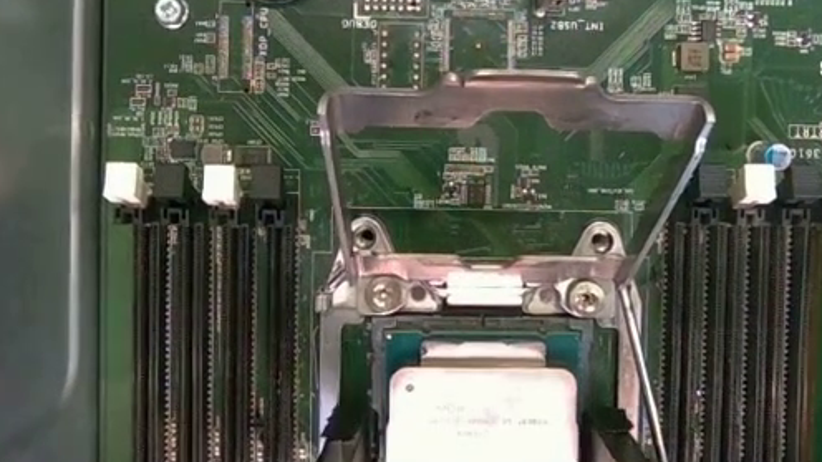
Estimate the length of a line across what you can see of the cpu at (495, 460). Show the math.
True size ≈ 4.5 cm
Endpoints: (385, 460), (577, 460)
Apparent size = 577 - 385 = 192 px
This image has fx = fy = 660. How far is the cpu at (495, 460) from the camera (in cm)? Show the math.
Distance = focal length * true size / apparent size = 660 * 4.5 / 192 = 15.5 cm
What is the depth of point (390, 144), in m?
0.155
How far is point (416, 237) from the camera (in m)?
0.156
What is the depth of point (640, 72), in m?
0.156
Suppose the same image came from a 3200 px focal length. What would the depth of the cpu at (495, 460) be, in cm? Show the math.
Distance = focal length * true size / apparent size = 3200 * 4.5 / 192 = 75.0 cm
